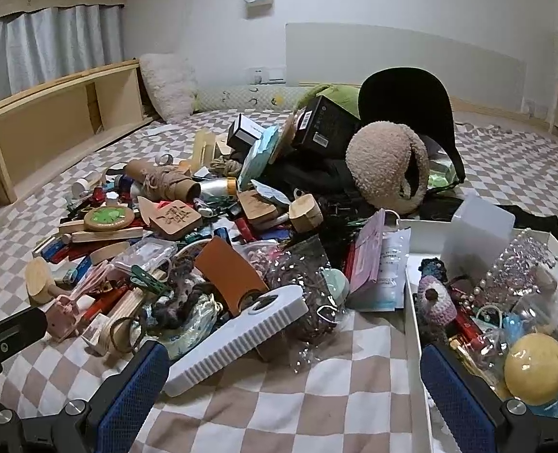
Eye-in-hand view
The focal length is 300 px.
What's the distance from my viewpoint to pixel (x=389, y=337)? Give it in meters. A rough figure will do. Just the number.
0.26
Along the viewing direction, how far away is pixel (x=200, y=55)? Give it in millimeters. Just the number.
1266
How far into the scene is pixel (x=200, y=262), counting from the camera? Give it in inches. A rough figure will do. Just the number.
13
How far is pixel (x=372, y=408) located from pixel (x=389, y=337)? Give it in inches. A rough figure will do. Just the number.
3
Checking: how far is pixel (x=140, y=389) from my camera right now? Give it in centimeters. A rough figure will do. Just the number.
8
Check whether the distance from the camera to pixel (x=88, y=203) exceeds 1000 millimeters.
nope
